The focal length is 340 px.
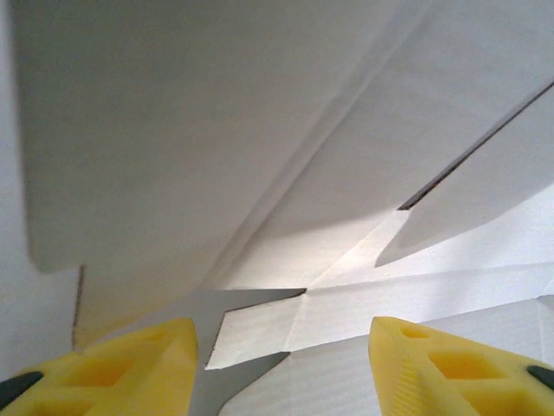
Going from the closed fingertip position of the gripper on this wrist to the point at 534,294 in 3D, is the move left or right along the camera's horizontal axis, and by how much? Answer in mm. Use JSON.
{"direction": "right", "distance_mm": 159}

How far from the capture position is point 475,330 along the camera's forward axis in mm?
186

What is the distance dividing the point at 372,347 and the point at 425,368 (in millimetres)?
29

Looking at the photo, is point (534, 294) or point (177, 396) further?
point (534, 294)

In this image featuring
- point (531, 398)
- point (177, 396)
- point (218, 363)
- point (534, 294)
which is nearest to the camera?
point (531, 398)

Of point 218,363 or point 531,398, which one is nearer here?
point 531,398

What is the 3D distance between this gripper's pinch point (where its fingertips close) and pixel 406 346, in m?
0.034

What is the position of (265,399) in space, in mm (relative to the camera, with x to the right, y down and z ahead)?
(-5, 72, 126)

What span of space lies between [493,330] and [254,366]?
0.491 ft

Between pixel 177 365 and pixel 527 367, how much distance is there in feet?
0.237

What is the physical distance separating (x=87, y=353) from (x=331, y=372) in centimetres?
10.0

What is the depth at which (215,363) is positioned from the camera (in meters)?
0.116

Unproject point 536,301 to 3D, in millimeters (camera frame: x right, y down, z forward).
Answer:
(165, 60, 215)

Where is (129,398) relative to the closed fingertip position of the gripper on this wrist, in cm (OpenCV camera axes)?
(-2.6, -0.3, -3.7)

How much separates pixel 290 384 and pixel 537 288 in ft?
0.568

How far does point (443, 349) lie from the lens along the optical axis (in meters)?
0.071

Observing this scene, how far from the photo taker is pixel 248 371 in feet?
0.406

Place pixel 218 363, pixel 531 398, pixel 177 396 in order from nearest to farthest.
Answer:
pixel 531 398 < pixel 177 396 < pixel 218 363

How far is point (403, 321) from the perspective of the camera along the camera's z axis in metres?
0.086

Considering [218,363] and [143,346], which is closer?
[143,346]

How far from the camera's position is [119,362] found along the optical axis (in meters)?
0.072

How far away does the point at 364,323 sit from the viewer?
144 mm

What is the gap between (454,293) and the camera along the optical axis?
164 mm

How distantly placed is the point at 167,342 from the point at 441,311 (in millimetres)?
144

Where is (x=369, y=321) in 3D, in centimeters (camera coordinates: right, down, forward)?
(3.9, 4.9, 14.5)

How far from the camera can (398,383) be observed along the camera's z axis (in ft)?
0.238

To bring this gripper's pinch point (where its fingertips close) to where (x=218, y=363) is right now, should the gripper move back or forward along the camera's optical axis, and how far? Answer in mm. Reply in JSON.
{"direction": "forward", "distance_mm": 23}
